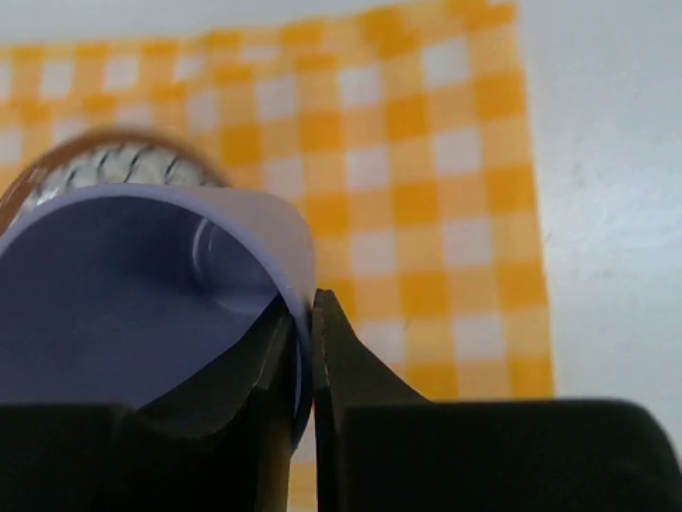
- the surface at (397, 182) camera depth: 31.4 cm
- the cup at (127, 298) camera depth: 18.0 cm
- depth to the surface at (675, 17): 30.0 cm
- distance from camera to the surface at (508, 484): 3.1 cm
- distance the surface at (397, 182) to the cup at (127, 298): 17.7 cm
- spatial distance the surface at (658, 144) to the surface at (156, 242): 26.3 cm
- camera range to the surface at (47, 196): 34.6 cm
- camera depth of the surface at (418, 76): 31.4 cm
